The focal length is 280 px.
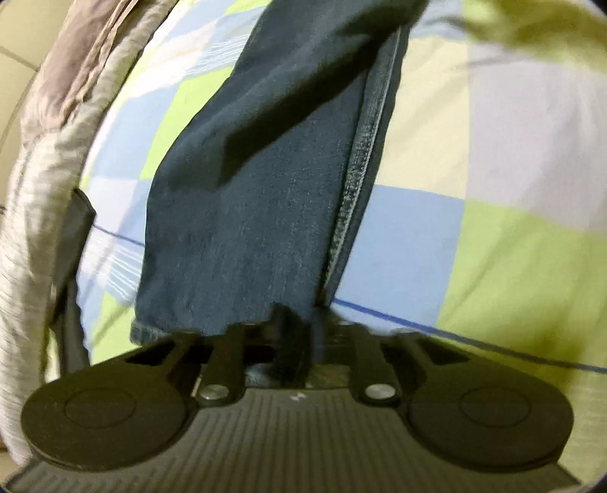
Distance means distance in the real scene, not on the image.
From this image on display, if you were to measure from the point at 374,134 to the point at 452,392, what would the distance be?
15.5 cm

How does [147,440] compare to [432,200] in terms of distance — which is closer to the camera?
[147,440]

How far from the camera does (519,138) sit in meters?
0.12

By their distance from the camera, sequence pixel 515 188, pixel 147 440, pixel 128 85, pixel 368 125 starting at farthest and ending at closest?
pixel 128 85 > pixel 368 125 > pixel 515 188 > pixel 147 440

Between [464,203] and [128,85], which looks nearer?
[464,203]

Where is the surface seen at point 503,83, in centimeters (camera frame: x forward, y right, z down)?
(13.0, 13.7, -11.6)

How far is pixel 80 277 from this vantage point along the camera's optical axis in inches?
13.27

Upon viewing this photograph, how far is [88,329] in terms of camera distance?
0.991 feet

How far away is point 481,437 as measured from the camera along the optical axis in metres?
0.04

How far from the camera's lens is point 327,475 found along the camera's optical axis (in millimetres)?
39

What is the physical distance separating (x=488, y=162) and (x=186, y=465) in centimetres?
18.4

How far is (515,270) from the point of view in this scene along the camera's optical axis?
117mm

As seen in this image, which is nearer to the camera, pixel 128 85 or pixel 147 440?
pixel 147 440

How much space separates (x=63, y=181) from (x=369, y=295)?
0.52 m

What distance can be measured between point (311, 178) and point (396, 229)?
0.06 meters

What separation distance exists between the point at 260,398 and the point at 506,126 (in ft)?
0.62

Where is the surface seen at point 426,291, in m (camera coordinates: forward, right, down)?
(0.138, 0.065, 0.019)

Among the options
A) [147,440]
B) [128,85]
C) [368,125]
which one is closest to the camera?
[147,440]

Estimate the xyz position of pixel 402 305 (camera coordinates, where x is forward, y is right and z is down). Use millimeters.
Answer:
(143, 53, 27)

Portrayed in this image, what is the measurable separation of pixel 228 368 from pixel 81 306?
0.40 meters

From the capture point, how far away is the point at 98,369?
61mm

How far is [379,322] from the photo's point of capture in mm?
146

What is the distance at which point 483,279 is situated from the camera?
0.410 feet
